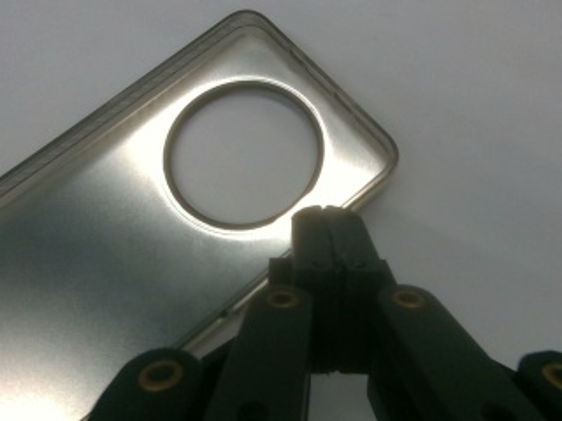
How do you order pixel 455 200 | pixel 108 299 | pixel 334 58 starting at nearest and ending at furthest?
pixel 108 299 → pixel 455 200 → pixel 334 58

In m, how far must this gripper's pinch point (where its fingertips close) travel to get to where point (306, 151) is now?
0.033

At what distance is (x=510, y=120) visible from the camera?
130mm

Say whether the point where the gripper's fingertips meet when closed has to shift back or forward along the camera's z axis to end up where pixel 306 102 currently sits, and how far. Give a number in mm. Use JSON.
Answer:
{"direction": "forward", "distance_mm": 25}

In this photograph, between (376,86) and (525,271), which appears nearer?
(525,271)

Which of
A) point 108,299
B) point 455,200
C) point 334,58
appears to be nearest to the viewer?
point 108,299

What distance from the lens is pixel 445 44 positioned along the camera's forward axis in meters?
0.142

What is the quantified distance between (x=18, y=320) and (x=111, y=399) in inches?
3.12

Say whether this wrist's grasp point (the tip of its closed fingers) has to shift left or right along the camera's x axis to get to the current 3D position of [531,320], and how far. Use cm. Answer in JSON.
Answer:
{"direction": "right", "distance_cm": 6.2}

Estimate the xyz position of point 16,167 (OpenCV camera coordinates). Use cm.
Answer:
(-9.4, -1.5, 13.7)

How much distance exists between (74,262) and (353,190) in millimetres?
79

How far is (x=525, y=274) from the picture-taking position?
0.114 m

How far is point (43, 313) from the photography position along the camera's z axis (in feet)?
0.324

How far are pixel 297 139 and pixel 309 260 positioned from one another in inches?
2.53

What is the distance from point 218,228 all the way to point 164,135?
1.92 inches

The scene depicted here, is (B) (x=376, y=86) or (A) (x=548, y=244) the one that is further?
(B) (x=376, y=86)

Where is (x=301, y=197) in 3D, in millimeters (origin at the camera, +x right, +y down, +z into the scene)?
(6, -4, 112)

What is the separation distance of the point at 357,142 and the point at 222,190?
0.156 ft

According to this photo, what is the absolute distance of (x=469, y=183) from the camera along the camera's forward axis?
12.4 centimetres

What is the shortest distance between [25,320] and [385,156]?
0.117 metres

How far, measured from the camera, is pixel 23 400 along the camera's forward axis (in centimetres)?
9.3

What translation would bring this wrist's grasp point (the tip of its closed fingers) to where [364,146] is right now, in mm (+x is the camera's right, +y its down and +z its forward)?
(16, -27, 10)

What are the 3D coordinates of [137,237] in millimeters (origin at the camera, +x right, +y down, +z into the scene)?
(-40, 8, 107)

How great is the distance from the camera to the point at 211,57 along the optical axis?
0.147m

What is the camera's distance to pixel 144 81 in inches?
5.70

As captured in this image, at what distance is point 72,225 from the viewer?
11.8 centimetres

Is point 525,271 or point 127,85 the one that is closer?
point 525,271
